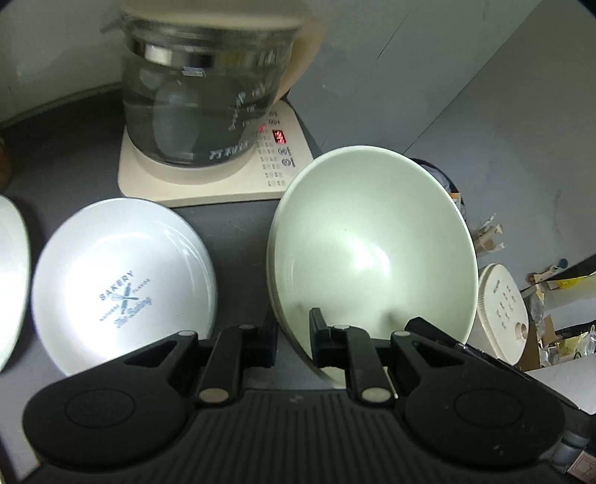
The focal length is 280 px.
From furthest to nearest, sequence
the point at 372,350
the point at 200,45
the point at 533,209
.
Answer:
the point at 533,209
the point at 200,45
the point at 372,350

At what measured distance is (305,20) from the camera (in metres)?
0.151

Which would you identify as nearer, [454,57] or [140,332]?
[140,332]

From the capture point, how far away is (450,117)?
664 millimetres

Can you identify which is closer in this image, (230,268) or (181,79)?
(181,79)

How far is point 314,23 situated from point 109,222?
0.913ft

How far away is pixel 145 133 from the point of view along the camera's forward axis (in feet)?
0.659

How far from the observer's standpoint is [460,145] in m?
0.670

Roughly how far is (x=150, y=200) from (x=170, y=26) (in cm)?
16.3

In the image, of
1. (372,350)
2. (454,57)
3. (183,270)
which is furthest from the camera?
(454,57)

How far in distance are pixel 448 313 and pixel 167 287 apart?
230 millimetres

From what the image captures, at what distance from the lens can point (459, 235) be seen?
0.564 ft

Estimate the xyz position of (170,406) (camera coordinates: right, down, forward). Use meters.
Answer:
(-0.029, 0.037, 0.051)

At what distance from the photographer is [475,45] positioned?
1.392 ft

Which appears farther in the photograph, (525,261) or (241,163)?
(525,261)

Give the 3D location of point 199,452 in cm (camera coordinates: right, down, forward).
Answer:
(-1.8, 3.9, 3.9)

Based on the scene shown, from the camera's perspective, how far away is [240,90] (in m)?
0.178

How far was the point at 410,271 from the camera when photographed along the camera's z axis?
201mm

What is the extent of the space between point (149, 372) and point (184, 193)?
21.9 cm

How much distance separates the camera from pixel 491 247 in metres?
0.559

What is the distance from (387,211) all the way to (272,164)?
0.514 ft

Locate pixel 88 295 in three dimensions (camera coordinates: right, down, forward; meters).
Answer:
(-0.187, 0.046, 0.195)

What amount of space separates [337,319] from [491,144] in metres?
0.716
